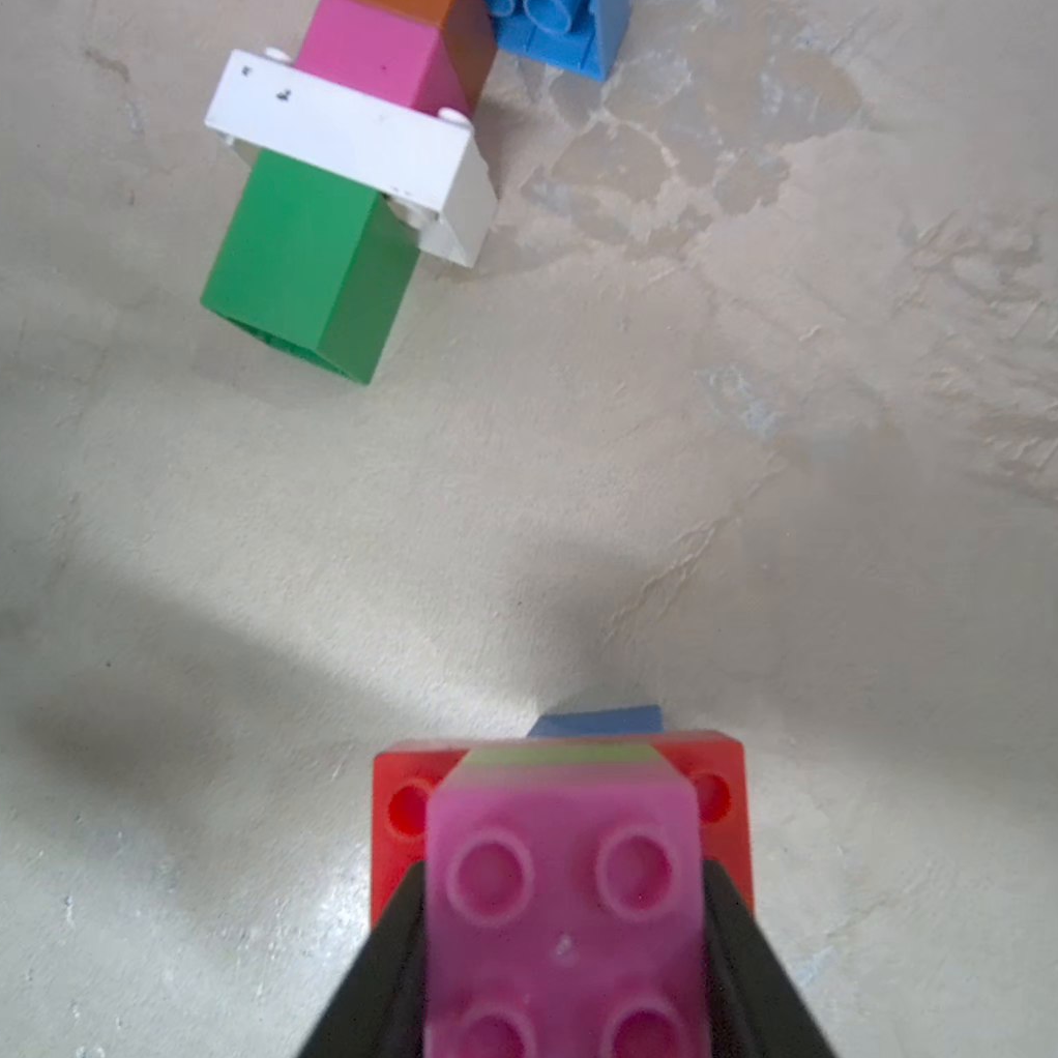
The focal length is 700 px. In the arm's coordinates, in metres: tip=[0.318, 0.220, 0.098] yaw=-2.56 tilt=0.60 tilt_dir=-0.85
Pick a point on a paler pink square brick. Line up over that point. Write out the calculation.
Paler pink square brick: at (563, 906)
Spot straight below the gripper: (573, 912)
Gap right in the image ≈ 0.000 m
Gap up in the image ≈ 0.007 m
Image right, in the arm's axes = (cos(yaw), sin(yaw)) = (cos(-2.56), sin(-2.56)) = (-0.836, -0.549)
Image up, in the arm's axes = (-sin(yaw), cos(yaw)) = (0.549, -0.836)
Move = gap right × image right + gap up × image up = 0.000 × (-0.836, -0.549) + 0.007 × (0.549, -0.836) = (0.004, -0.006) m
Target = tip + move = (0.318, 0.220) + (0.004, -0.006) = (0.322, 0.214) m
Length of the move = √(0.004² + (-0.006)²) = 0.007 m
Lined up before the move (within 0.02 m)? 0.007 < 0.02, so yes
